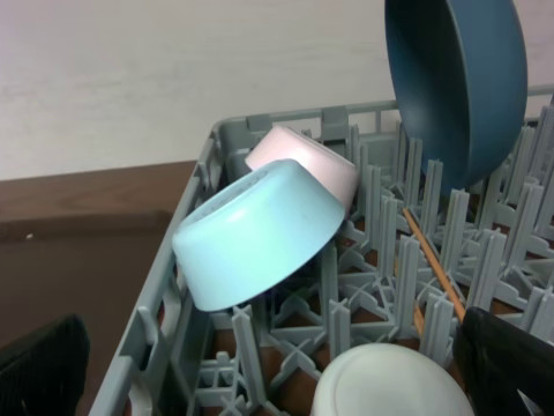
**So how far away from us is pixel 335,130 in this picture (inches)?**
Estimated at 18.8 inches.

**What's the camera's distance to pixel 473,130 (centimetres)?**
Close to 24.2 centimetres.

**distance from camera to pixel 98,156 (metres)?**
About 0.624 metres from the camera.

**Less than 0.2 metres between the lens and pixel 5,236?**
No

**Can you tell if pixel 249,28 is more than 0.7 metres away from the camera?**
No

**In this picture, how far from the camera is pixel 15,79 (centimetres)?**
55.6 centimetres.

